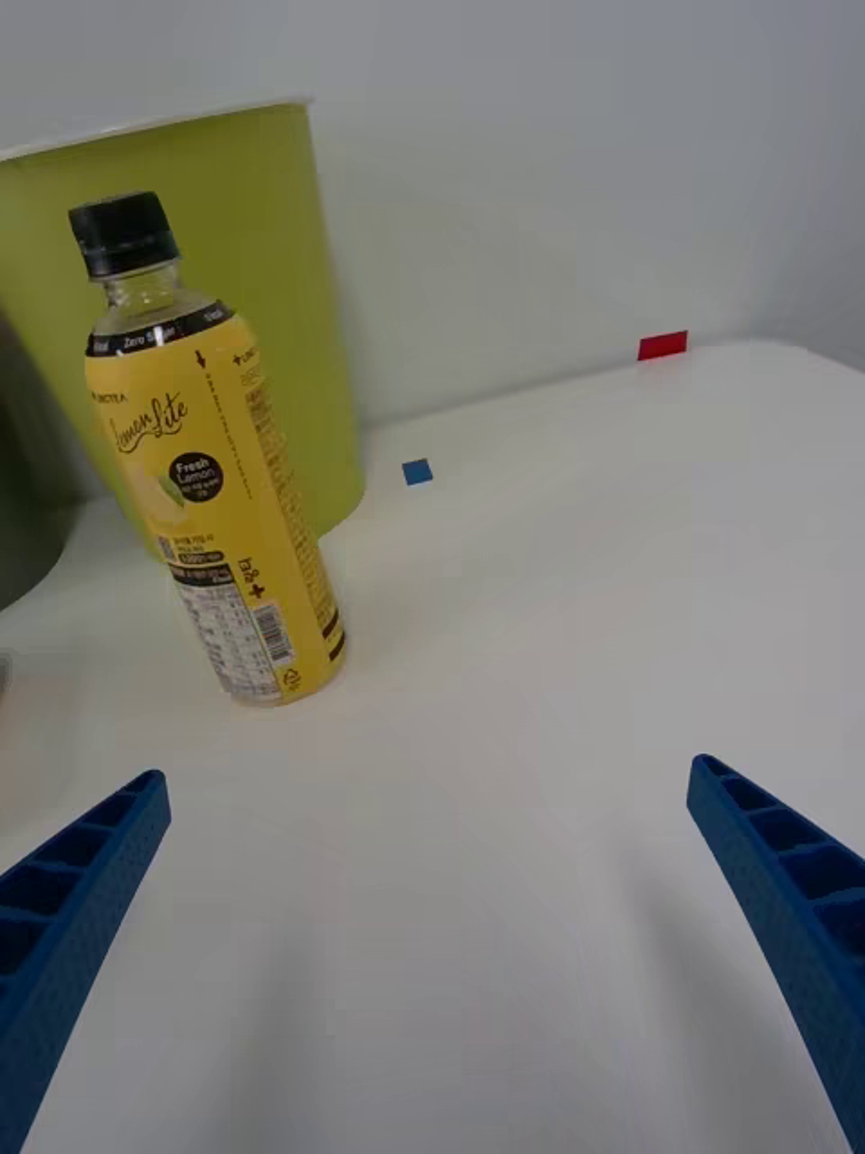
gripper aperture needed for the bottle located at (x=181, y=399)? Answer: My estimate is 59 mm.
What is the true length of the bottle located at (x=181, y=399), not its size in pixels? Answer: around 204 mm
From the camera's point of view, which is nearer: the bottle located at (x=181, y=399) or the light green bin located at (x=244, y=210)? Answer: Looks like the bottle.
